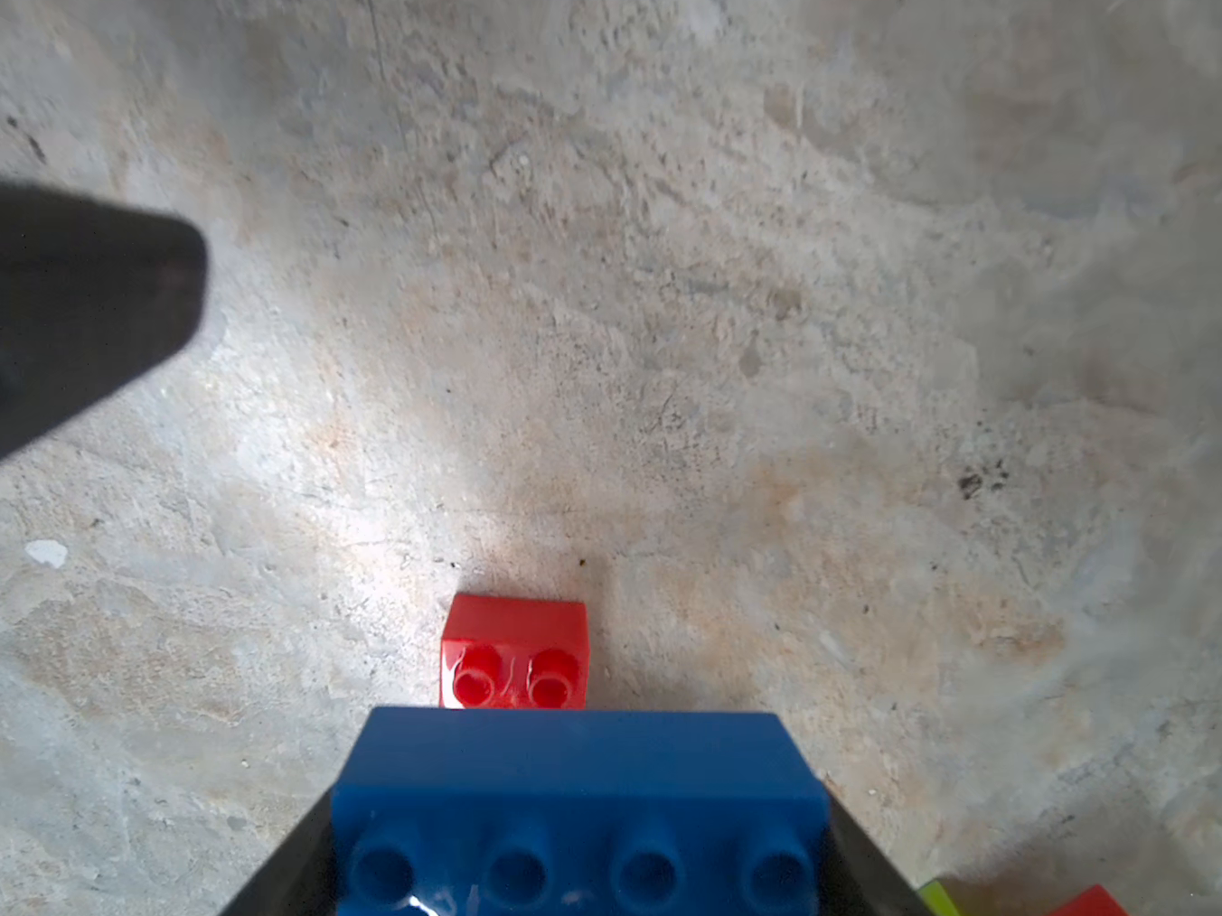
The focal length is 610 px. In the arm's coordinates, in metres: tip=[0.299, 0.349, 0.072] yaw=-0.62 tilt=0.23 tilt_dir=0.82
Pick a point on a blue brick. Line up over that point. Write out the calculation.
Blue brick: pixel (556, 839)
Spot straight below the gripper: (568, 804)
Offset right in the picture ≈ -0.003 m
Offset up in the picture ≈ 0.014 m (measured parallel to the ground, though from here the point appears below the landing spot)
Picture right, in the arm's axes = (cos(yaw), sin(yaw)) = (cos(-0.62), sin(-0.62)) = (0.814, -0.581)
Picture up, in the arm's axes = (-sin(yaw), cos(yaw)) = (0.581, 0.814)
Move = offset right × picture right + offset up × picture up = -0.003 × (0.814, -0.581) + 0.014 × (0.581, 0.814) = (0.006, 0.013) m
Target = tip + move = (0.299, 0.349) + (0.006, 0.013) = (0.305, 0.362) m
Length of the move = √(0.006² + 0.013²) = 0.014 m
Lined up before the move (within 0.02 m)? 0.014 < 0.02, so yes
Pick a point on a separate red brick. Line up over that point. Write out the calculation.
Separate red brick: pixel (513, 647)
Spot straight below the gripper: (568, 804)
Offset right in the picture ≈ -0.012 m
Offset up in the picture ≈ 0.003 m
Picture right, in the arm's axes = (cos(yaw), sin(yaw)) = (cos(-0.62), sin(-0.62)) = (0.814, -0.581)
Picture up, in the arm's axes = (-sin(yaw), cos(yaw)) = (0.581, 0.814)
Move = offset right × picture right + offset up × picture up = -0.012 × (0.814, -0.581) + 0.003 × (0.581, 0.814) = (-0.008, 0.009) m
Target = tip + move = (0.299, 0.349) + (-0.008, 0.009) = (0.291, 0.358) m
Length of the move = √((-0.008)² + 0.009²) = 0.012 m
Lined up before the move (within 0.02 m)? 0.012 < 0.02, so yes
